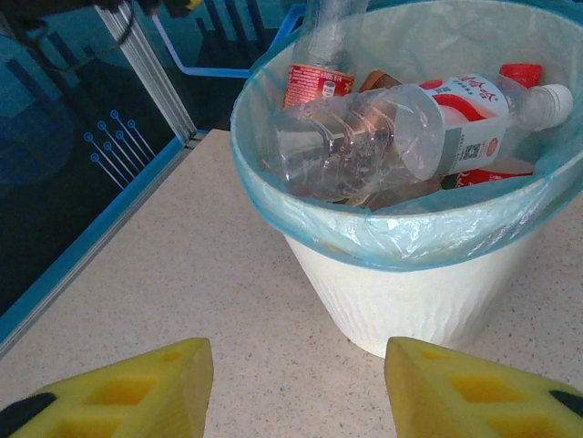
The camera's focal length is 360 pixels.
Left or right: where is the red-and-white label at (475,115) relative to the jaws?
right
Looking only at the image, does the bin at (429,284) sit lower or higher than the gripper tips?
higher
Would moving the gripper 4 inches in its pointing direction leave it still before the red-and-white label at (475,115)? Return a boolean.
true
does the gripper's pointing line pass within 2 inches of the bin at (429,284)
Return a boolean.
false
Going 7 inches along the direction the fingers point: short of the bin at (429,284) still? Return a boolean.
false
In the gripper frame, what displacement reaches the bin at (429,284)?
3.6 inches to the right, 2.9 inches down and 5.2 inches forward
